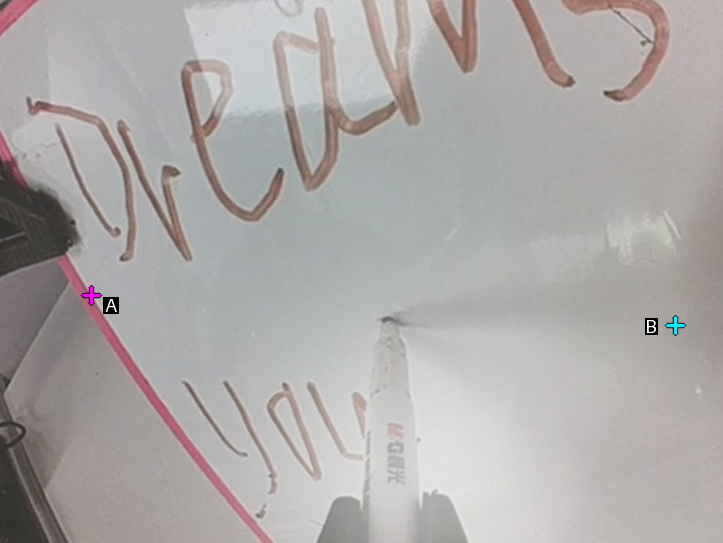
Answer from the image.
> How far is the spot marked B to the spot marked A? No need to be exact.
18cm
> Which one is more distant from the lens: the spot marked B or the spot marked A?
the spot marked A
